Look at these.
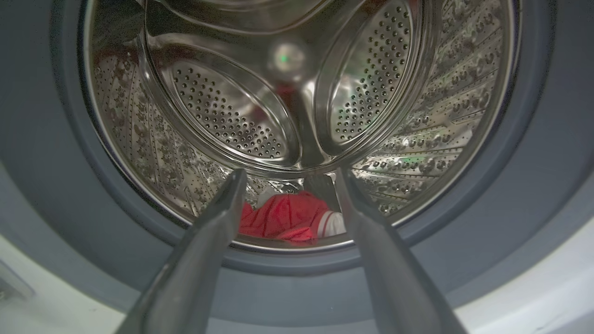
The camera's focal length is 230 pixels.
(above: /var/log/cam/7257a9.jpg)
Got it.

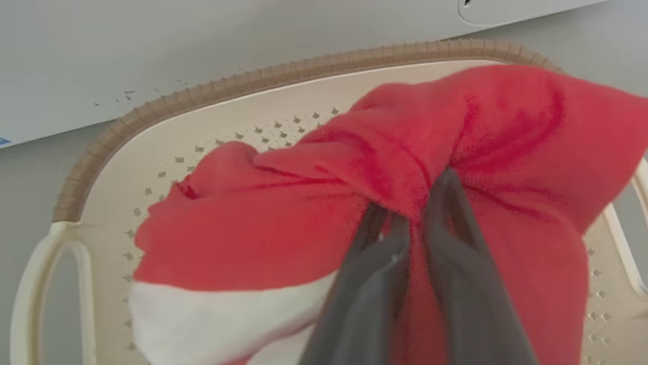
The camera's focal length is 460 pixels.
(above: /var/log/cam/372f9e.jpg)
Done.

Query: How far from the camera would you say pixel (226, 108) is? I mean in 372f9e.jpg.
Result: 28.1 cm
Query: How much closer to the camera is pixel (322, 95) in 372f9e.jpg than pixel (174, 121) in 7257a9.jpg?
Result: 15.9 cm
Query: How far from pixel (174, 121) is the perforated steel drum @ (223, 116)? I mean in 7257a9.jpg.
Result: 9.6 cm
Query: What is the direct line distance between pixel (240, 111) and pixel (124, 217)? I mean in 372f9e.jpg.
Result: 9.0 cm
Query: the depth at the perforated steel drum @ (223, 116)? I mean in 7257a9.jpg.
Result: 48.9 cm
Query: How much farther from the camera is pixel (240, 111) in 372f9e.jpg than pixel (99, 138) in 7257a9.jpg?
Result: 11.6 cm
